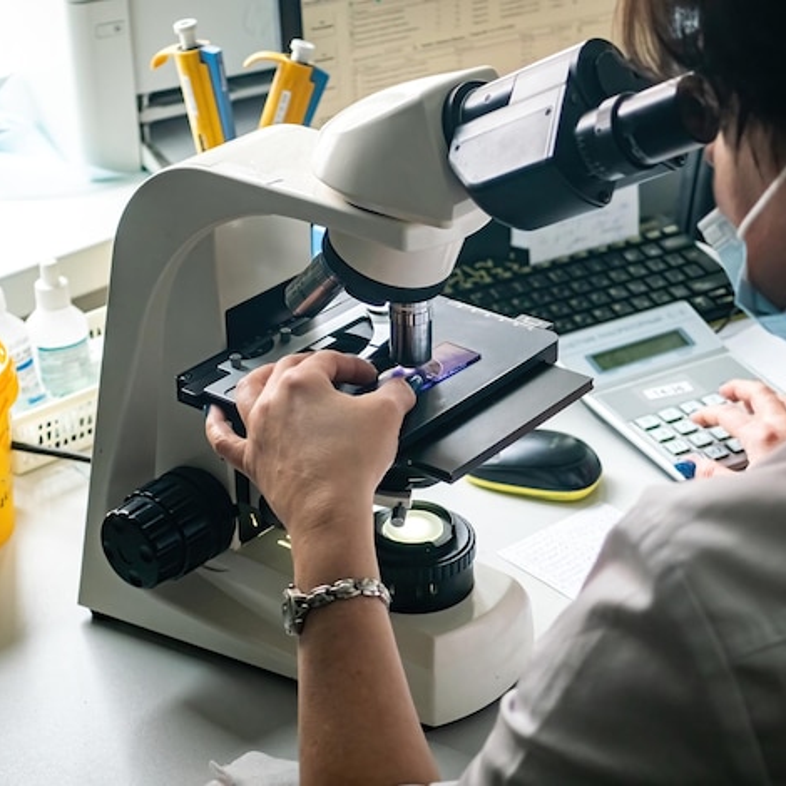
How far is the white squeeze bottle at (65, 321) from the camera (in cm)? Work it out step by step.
Opposite edges: (42, 261), (75, 392)
Actual span: about 13.4 cm
Span in pixels = sqrt((75 - 42)^2 + (392 - 261)^2) = 135 px
Focal length: about 1320 px
Distance = focal length * actual span / span in pixels = 1320 * 13.4 / 135 = 131.0 cm
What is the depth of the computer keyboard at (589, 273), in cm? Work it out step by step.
Opposite edges: (444, 292), (726, 279)
Actual span: about 32.5 cm
Span in pixels = sqrt((726 - 444)^2 + (292 - 279)^2) = 282 px
Distance = focal length * actual span / span in pixels = 1320 * 32.5 / 282 = 152.1 cm
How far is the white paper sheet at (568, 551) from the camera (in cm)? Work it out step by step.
Opposite edges: (607, 504), (554, 590)
Actual span: about 9.1 cm
Span in pixels = sqrt((607 - 554)^2 + (590 - 504)^2) = 101 px
Distance = focal length * actual span / span in pixels = 1320 * 9.1 / 101 = 118.9 cm
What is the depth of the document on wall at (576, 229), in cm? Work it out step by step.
Opposite edges: (511, 244), (639, 202)
Actual span: about 16.1 cm
Span in pixels = sqrt((639 - 511)^2 + (244 - 202)^2) = 135 px
Distance = focal length * actual span / span in pixels = 1320 * 16.1 / 135 = 157.4 cm
